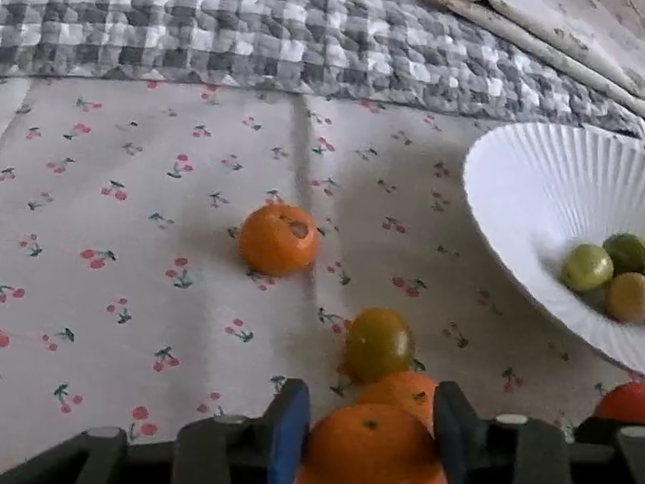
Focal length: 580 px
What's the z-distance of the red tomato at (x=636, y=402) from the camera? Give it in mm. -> Looks like 221 mm.
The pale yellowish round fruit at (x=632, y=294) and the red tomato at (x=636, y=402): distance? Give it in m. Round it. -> Somewhere around 0.09 m.
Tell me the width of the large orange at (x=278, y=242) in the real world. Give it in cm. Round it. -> The large orange at (x=278, y=242): about 4 cm.
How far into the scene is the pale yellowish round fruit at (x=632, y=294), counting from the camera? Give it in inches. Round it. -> Its depth is about 11 in.
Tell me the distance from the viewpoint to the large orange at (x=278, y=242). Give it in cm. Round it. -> 26 cm or so.
